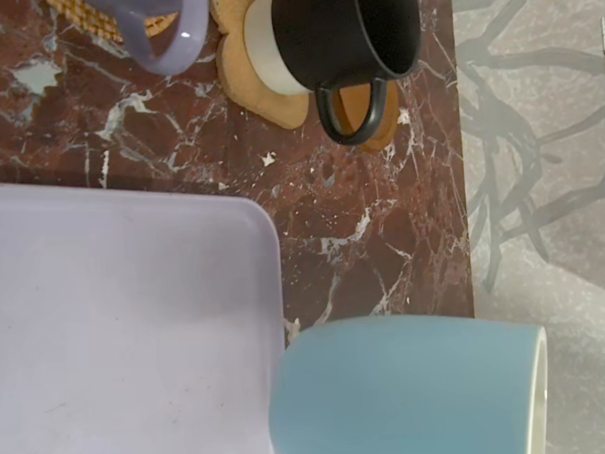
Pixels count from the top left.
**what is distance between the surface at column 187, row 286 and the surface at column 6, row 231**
10.0 cm

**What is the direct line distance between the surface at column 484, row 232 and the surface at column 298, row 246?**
45.5 cm

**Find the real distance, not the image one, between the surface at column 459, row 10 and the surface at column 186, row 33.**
66.0 cm

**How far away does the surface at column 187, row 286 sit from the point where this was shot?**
29.9 cm

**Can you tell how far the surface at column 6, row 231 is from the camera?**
22.9 cm

